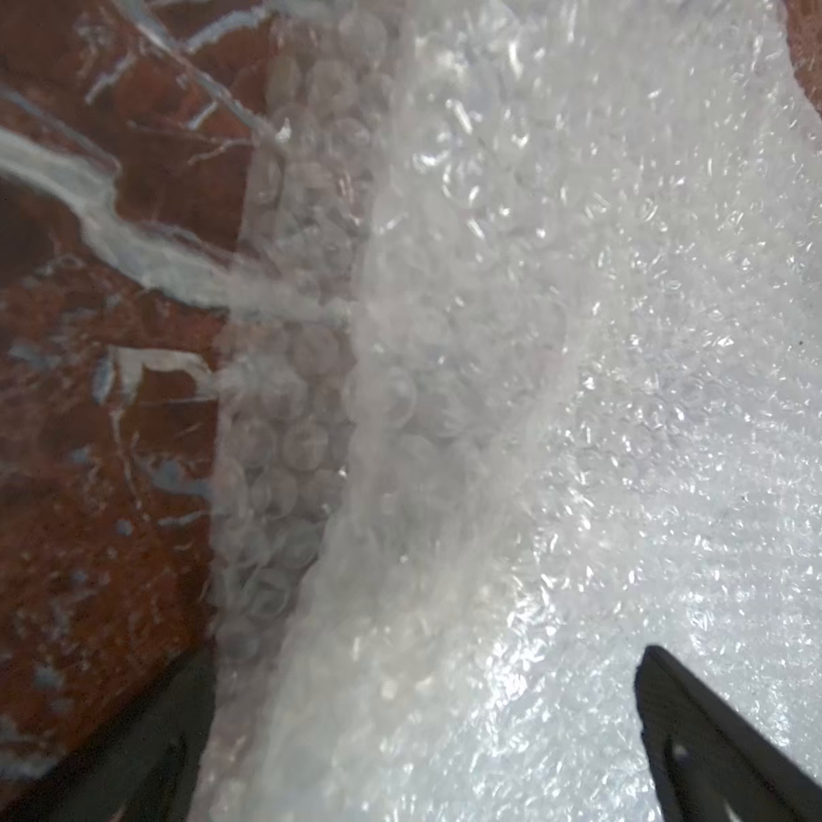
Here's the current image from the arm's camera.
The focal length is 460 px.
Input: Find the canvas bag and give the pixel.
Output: The camera can't see the canvas bag from here.
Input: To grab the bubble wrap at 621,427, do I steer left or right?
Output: Right
